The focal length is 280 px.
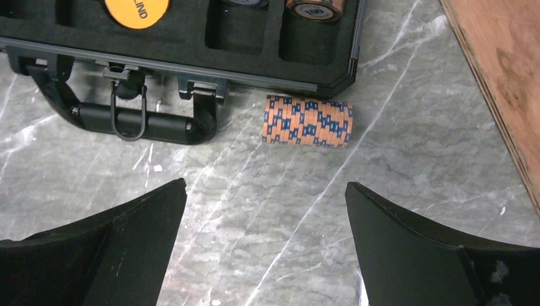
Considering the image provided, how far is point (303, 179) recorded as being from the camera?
0.843 ft

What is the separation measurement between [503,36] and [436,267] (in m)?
0.261

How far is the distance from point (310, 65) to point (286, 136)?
0.056m

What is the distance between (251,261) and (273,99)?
156mm

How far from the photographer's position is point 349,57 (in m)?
0.194

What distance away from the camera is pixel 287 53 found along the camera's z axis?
8.37 inches

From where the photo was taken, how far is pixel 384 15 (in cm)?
24.1

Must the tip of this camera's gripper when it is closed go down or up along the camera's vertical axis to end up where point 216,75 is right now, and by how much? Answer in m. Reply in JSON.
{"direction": "up", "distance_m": 0.072}

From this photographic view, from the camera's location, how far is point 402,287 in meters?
0.083

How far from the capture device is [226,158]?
25.4 cm

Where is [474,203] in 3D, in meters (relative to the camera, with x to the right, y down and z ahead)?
(0.191, 0.050, 0.262)

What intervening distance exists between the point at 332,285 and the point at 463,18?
267mm

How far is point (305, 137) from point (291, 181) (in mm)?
57

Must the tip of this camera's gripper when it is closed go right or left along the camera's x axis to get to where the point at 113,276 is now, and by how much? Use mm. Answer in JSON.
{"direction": "left", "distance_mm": 44}

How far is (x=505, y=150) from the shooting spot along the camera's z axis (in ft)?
0.842

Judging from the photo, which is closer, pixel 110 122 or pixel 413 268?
pixel 413 268

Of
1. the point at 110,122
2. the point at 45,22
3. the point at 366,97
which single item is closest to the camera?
the point at 45,22

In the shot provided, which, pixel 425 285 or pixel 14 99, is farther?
pixel 14 99

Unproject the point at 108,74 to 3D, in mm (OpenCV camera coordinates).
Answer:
(-117, -54, 193)

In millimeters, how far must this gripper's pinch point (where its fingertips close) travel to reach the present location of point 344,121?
95

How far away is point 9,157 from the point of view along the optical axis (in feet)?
0.822

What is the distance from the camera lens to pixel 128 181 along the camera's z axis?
255mm

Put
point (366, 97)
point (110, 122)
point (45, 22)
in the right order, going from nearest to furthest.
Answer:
point (45, 22) < point (110, 122) < point (366, 97)

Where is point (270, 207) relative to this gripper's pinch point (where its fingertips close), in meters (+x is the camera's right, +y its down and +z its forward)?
(0.002, 0.034, 0.110)

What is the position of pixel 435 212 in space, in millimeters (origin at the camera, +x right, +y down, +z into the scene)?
(153, 58, 262)

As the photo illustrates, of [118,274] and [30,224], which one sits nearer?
[118,274]

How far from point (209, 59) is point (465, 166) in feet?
0.810
